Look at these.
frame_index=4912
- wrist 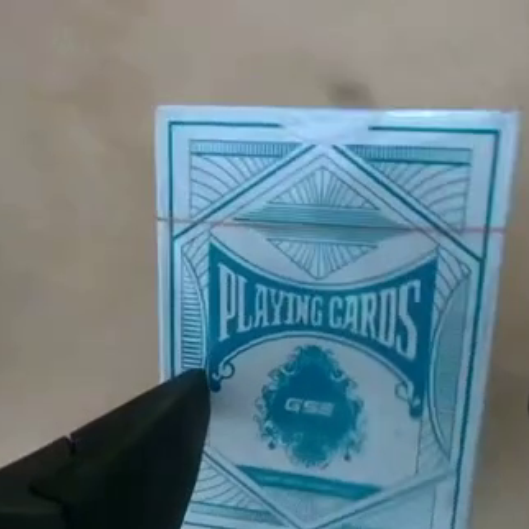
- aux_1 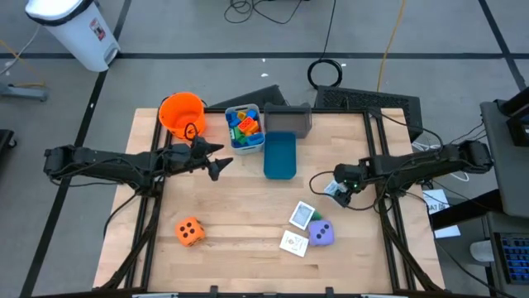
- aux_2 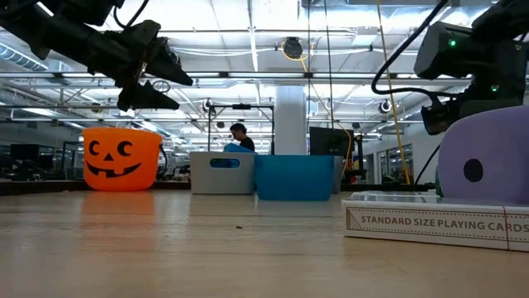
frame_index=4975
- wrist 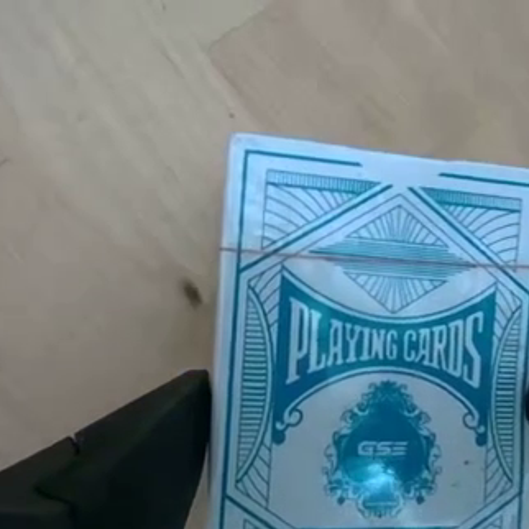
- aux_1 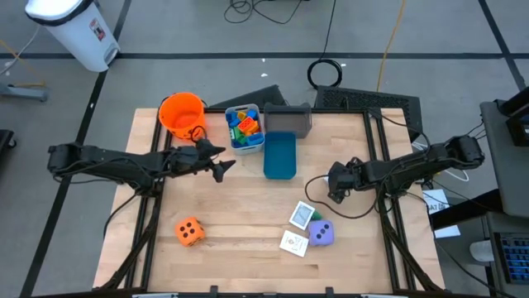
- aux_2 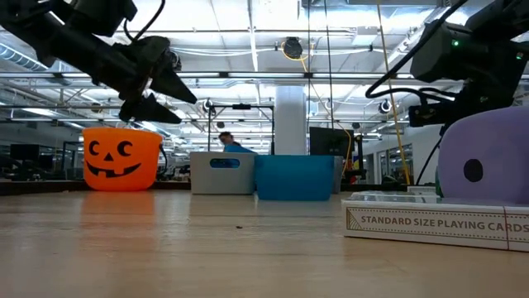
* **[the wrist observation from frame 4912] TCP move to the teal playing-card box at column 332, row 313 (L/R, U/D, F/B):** 0.3 inches to the left / 0.7 inches up / 0.1 inches back
